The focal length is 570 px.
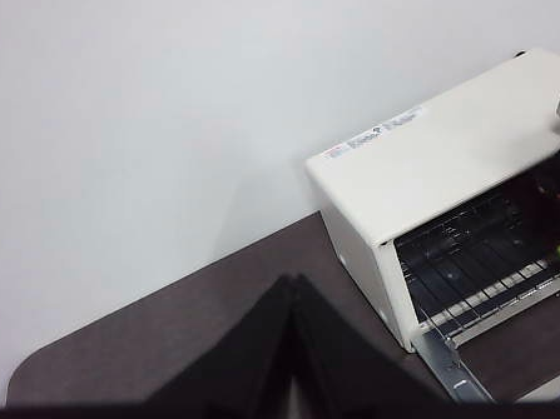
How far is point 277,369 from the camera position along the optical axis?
10.1cm

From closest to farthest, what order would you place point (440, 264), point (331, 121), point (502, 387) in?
1. point (502, 387)
2. point (440, 264)
3. point (331, 121)

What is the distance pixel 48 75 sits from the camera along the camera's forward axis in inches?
29.50

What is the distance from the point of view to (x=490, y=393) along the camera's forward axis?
621 mm

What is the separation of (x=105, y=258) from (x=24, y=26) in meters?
0.364

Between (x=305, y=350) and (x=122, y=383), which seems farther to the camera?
(x=122, y=383)

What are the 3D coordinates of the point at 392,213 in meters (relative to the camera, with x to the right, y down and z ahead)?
(0.118, 0.004, 0.591)

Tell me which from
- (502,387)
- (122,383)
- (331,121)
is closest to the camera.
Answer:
(502,387)

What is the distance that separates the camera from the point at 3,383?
0.958 meters

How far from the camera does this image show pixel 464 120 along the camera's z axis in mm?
680

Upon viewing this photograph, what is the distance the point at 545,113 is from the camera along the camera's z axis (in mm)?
635

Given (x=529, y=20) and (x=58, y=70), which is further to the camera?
(x=529, y=20)

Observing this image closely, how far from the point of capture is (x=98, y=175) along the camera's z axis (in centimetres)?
83.6

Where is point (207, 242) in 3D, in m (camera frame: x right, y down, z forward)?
(-0.120, 0.054, 0.948)

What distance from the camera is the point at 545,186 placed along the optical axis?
2.058 ft

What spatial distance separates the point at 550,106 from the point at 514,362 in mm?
291

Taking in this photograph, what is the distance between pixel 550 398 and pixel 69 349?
0.692m

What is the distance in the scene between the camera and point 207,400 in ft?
0.264

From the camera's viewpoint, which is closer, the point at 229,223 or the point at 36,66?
the point at 36,66

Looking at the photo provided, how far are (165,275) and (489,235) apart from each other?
1.684ft

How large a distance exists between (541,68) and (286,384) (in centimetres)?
72.0

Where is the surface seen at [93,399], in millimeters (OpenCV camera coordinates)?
(-258, 263, 813)

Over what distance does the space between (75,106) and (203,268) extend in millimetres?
338
